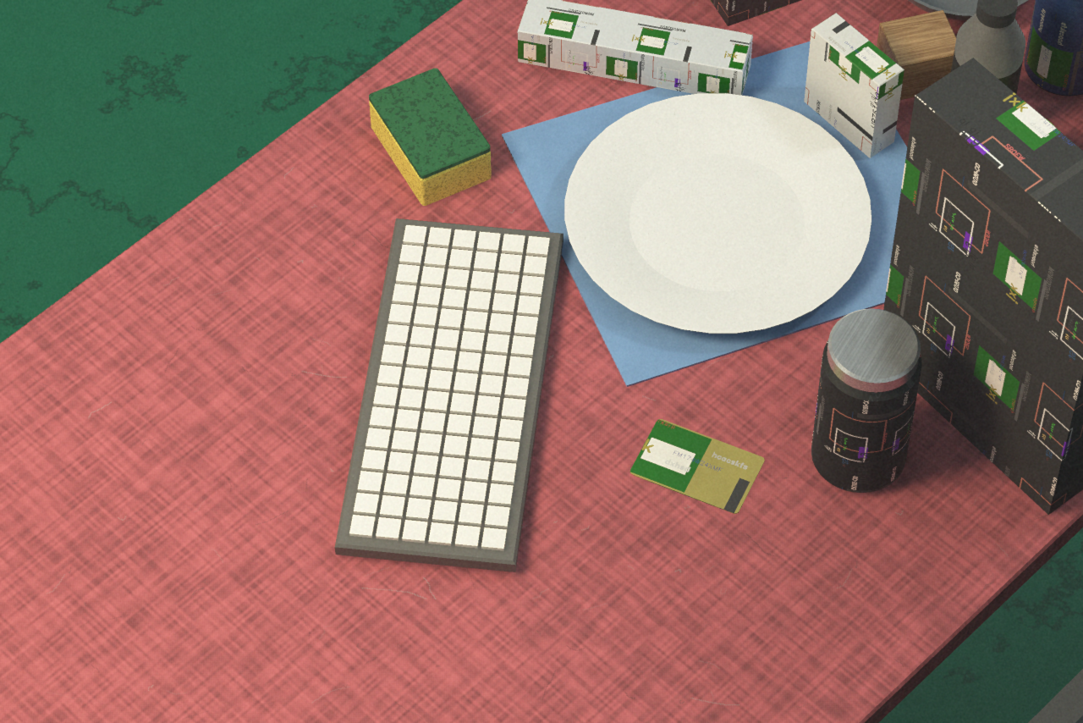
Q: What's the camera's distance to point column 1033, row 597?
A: around 3.24 m
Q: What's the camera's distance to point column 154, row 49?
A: around 3.70 m
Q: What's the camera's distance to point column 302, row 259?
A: around 2.33 m
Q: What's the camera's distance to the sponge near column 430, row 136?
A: around 2.35 m
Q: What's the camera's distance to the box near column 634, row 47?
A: around 2.40 m
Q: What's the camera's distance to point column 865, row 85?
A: around 2.33 m
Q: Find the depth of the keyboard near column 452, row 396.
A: around 2.23 m
